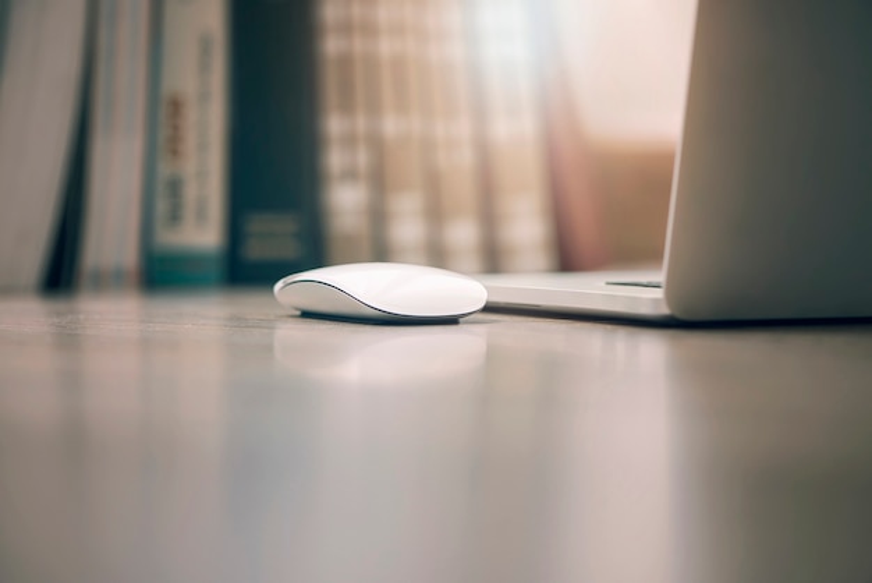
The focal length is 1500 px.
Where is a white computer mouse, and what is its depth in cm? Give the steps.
Location: (382, 293)
Endpoints: (273, 290), (485, 296)
Size in the image = √((485 − 273)² + (296 − 290)²) = 212 px
Physical size ≈ 9.2 cm
Distance from the camera = focal length × physical size / size in the image = 1500 × 9.2 / 212 = 65.1 cm
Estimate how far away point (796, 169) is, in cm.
62.6
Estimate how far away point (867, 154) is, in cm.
64.1
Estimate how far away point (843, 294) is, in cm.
66.6
